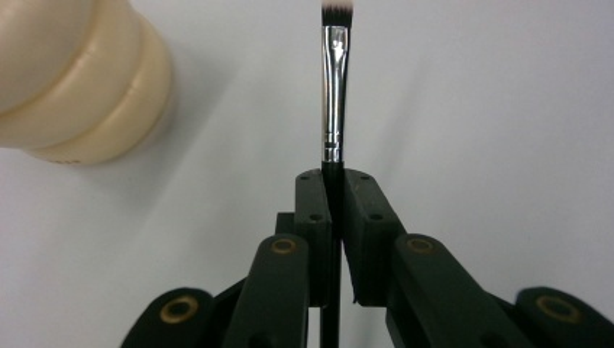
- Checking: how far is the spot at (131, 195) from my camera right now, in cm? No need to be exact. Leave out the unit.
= 19
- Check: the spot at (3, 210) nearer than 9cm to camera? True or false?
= False
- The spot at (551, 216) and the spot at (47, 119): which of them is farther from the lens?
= spot at (551, 216)
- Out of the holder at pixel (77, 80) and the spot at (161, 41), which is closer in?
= holder at pixel (77, 80)
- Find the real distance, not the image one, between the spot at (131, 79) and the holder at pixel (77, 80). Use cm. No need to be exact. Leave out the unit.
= 3
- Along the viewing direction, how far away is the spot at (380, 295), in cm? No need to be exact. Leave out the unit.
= 7
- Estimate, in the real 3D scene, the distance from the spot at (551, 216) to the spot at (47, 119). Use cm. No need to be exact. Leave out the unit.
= 25
